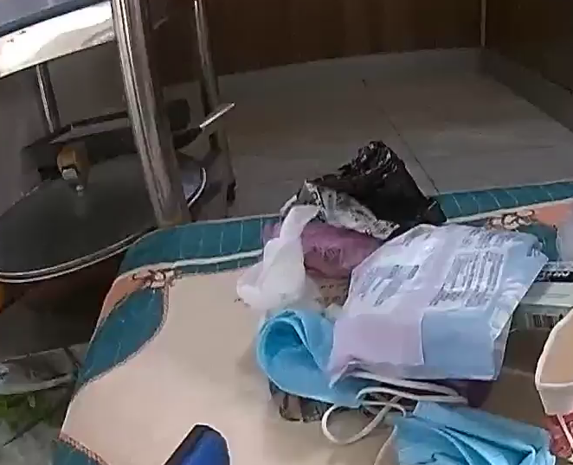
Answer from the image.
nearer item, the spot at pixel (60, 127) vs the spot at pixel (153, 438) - The spot at pixel (153, 438)
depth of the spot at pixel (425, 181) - 41.9 inches
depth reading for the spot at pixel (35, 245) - 23.4 inches
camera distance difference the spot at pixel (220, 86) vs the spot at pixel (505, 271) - 58.6 inches
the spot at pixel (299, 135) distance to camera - 54.9 inches
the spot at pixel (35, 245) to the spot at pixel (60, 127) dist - 20.3 inches
